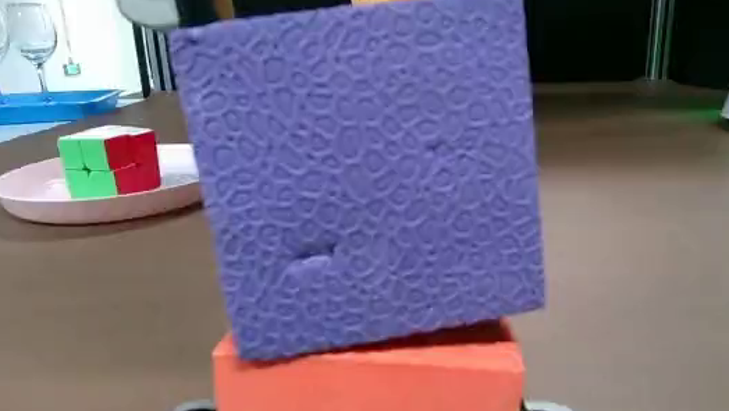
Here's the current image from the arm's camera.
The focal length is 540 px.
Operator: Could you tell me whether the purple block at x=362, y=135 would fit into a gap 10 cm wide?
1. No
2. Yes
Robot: 2
